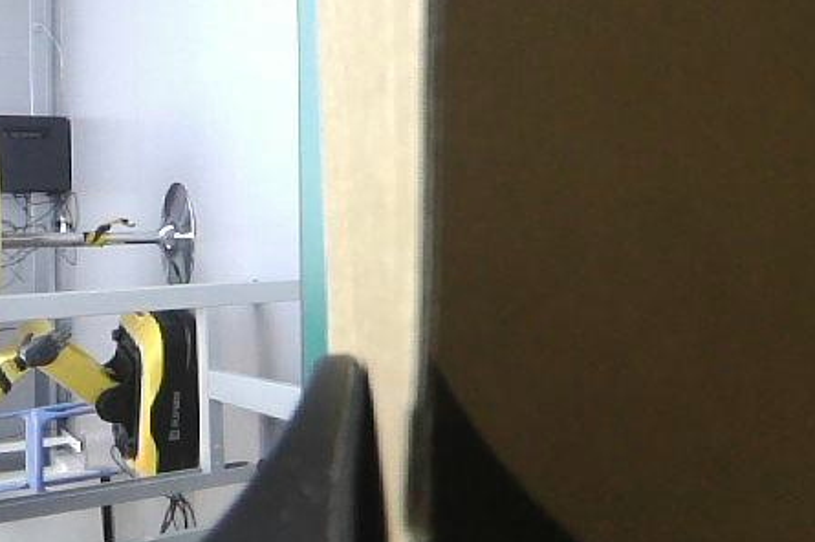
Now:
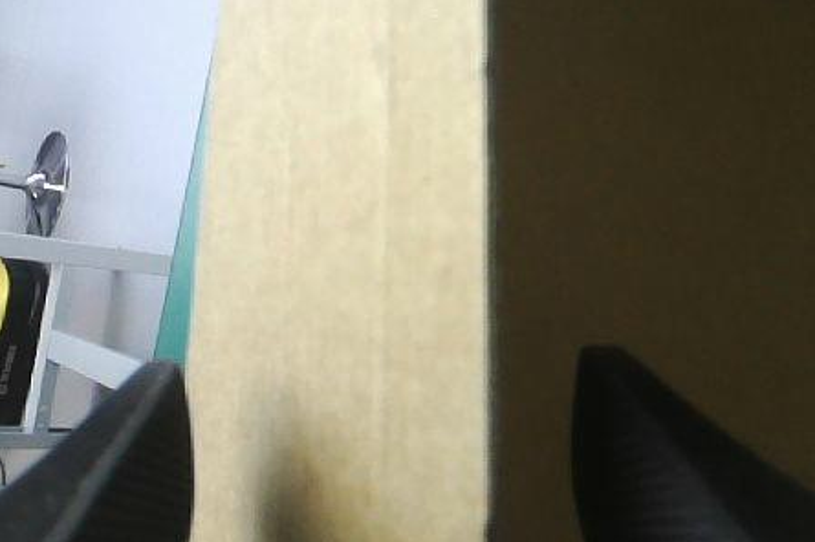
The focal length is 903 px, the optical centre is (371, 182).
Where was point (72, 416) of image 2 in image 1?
[245, 449]
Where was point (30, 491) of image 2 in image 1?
on the gripper
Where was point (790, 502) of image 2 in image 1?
on the gripper
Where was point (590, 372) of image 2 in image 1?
on the gripper
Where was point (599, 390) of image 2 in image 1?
on the gripper
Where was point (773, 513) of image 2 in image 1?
on the gripper
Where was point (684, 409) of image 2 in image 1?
on the gripper
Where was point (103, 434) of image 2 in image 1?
on the gripper
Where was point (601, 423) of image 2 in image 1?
on the gripper
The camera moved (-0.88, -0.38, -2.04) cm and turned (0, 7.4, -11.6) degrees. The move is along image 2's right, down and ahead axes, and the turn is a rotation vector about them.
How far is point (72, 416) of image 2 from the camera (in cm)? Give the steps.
In image 1: (245, 449)
Lens distortion: small
Without the rotation = (245, 449) rotated by (0, -7.4, 11.6) degrees = (71, 413)
Disparity in y = 413 - 416 = -3 px, too small to triangulate
Depth by eye ≈ 277.0 cm
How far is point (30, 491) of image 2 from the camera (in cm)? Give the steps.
In image 1: it moves with the camera, so can't triangulate
Depth by eye ≈ 8.4 cm
